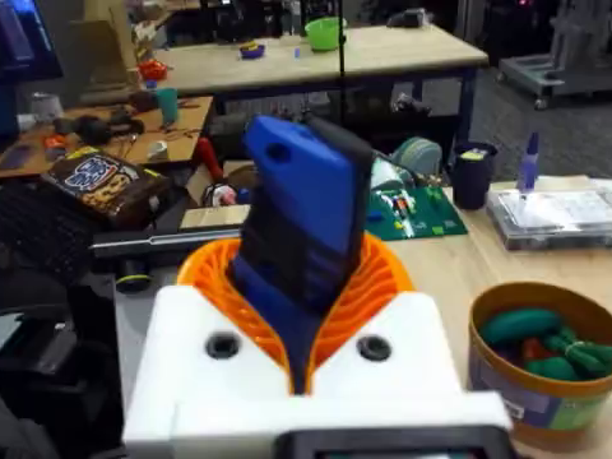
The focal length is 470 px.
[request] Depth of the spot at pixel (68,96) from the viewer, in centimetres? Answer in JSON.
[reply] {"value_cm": 200.7}
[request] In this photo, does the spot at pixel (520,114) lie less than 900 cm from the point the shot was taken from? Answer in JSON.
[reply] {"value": true}
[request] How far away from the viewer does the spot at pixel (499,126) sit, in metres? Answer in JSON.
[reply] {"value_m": 3.391}
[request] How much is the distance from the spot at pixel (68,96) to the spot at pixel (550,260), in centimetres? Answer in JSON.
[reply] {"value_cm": 202.0}
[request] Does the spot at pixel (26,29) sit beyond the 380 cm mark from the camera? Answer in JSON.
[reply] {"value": false}
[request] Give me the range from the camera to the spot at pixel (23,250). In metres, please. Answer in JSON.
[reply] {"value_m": 0.870}
